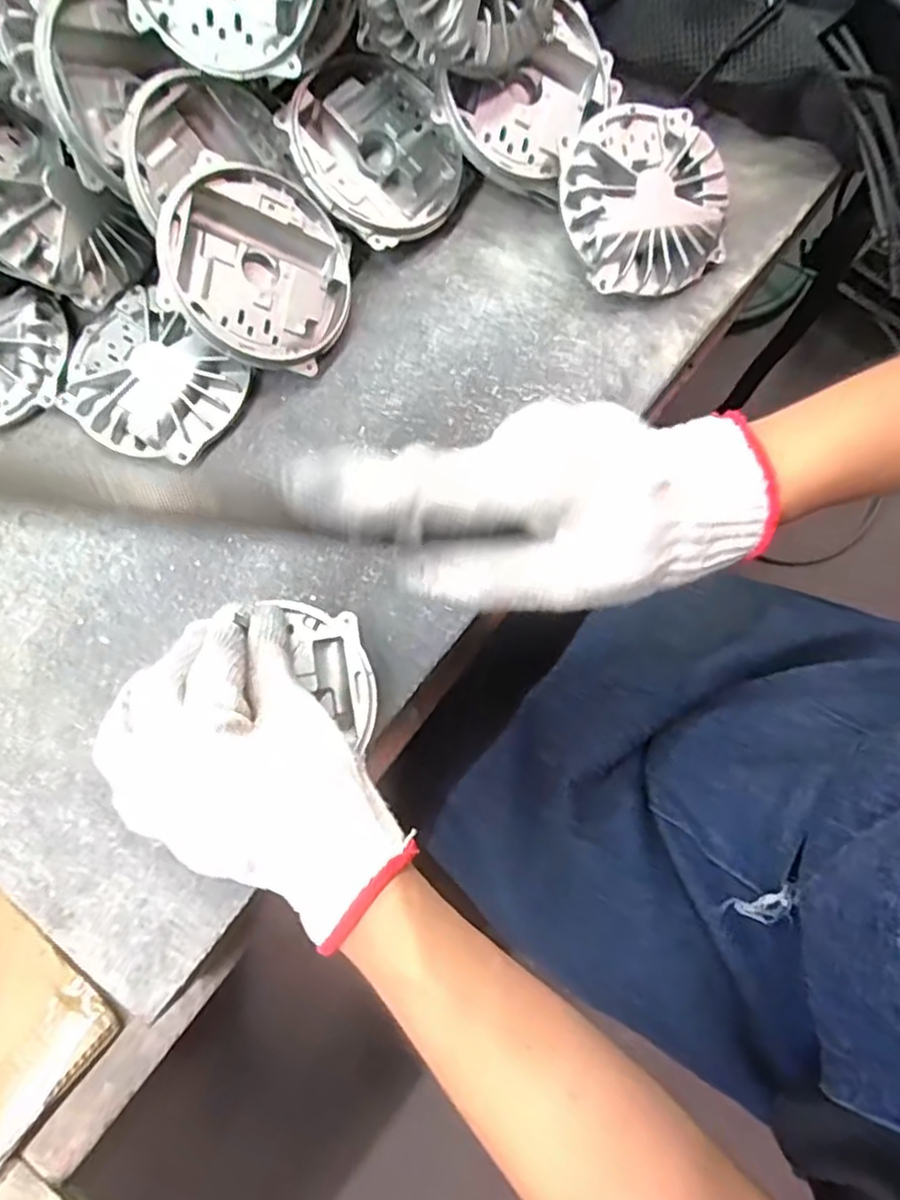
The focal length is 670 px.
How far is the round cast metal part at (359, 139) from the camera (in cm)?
42.3
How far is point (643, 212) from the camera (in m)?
0.402
